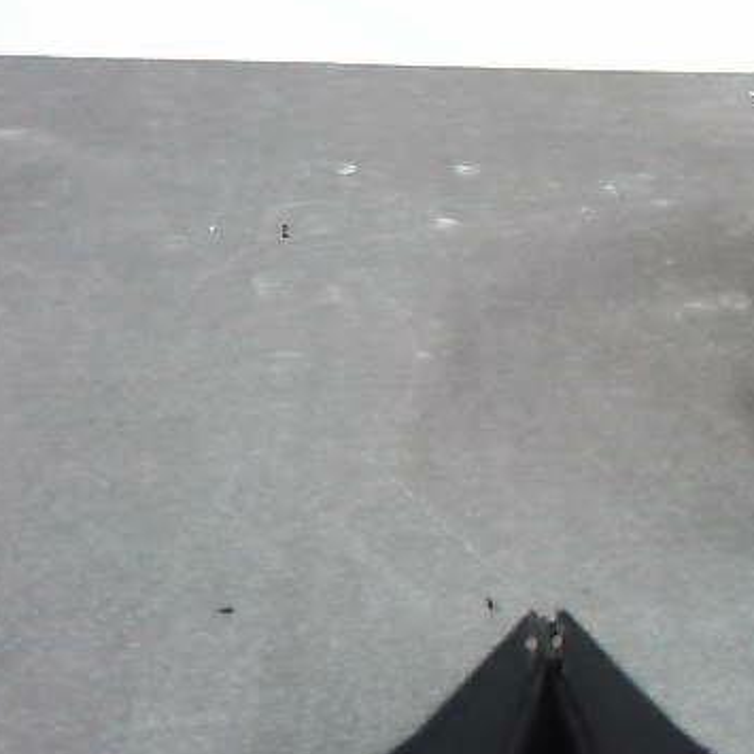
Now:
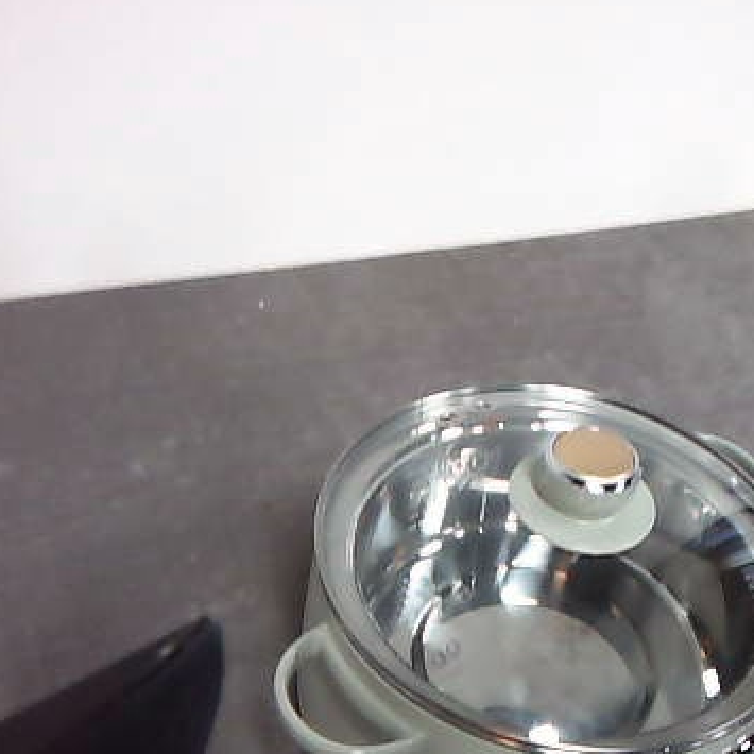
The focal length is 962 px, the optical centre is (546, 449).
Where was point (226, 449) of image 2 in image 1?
[710, 187]
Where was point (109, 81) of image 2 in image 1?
out of view
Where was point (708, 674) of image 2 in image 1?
out of view
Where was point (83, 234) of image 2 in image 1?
out of view
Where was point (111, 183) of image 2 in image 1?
out of view
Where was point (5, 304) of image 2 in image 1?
[488, 68]
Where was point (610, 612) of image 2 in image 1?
out of view
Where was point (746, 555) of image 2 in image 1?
out of view
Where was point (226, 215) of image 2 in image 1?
out of view
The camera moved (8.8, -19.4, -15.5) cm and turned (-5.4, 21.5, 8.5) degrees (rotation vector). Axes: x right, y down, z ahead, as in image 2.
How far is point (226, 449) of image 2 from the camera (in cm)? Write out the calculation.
Match in image 1: (710, 187)
Lens distortion: small
Without the rotation = (710, 187) rotated by (5.4, -21.5, -8.5) degrees = (295, 86)
Parallax in y = 86 - 449 = -363 px
Pixels from centre = 86 - 449 = -363 px
Depth = (focal length * move down - pixels from centre * move ahead) / parallax = (962 * (-19.4) - (-363) * (-15.5)) / (-363) = (-18662.8 - 5626.5) / (-363) = -24289.3 / (-363) = 66.9 cm
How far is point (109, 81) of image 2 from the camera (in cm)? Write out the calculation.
Match in image 1: out of view, so can't triangulate
Depth by eye: about 69.2 cm
